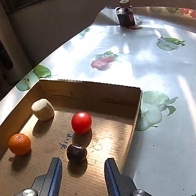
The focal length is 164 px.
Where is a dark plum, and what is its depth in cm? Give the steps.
Pixel: (76, 152)
Edges: (66, 151), (86, 156)
Span in pixels = sqrt((86 - 66)^2 + (156 - 151)^2) = 21 px
Real span: about 2.6 cm
Distance from the camera = focal length * real span / span in pixels = 164 * 2.6 / 21 = 20.3 cm
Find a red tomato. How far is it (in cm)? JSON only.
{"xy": [81, 122], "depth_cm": 22.7}
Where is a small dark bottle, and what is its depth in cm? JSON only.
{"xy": [126, 14], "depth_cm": 44.3}
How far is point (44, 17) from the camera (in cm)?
138.2
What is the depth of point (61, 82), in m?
0.287
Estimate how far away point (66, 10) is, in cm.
121.8
